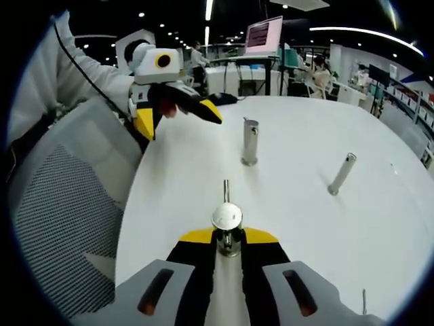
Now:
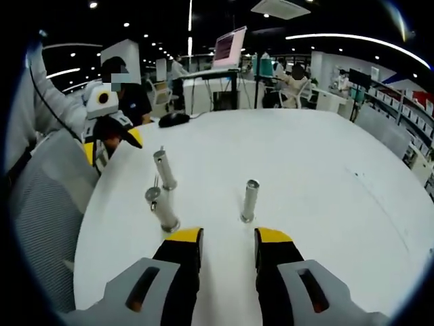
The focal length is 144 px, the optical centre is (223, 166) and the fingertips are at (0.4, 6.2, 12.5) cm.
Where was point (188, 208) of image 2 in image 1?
[277, 184]
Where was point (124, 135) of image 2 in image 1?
[189, 107]
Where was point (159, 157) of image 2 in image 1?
[253, 126]
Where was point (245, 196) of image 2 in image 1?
[340, 168]
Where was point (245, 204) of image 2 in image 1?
[337, 176]
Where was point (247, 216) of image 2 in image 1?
[334, 189]
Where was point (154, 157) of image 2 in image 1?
[246, 126]
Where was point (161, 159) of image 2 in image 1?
[256, 129]
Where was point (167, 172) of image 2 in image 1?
[254, 147]
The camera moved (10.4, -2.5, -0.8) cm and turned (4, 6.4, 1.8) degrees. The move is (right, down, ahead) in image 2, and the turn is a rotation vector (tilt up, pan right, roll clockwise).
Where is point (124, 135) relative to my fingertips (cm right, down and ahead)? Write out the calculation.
Match in image 1: (189, 107)
Lens distortion: too large to triangulate
Estimated depth ≈ 22.5 cm
Right of the camera ≈ -19.0 cm
Down from the camera ≈ -5.9 cm
From the fingertips = (right, down, depth) - fingertips = (-19.0, -5.9, 22.5) - (0.4, 6.2, 12.5) = (-19.4, -12.1, 10.0) cm
Is that point where the fingertips would close? no
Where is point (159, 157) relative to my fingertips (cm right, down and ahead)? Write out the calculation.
Match in image 1: (253, 126)
Lens distortion: too large to triangulate
Estimated depth ≈ 18.6 cm
Right of the camera ≈ -8.9 cm
Down from the camera ≈ -1.2 cm
From the fingertips = (right, down, depth) - fingertips = (-8.9, -1.2, 18.6) - (0.4, 6.2, 12.5) = (-9.3, -7.4, 6.1) cm
Is that point where the fingertips would close? no
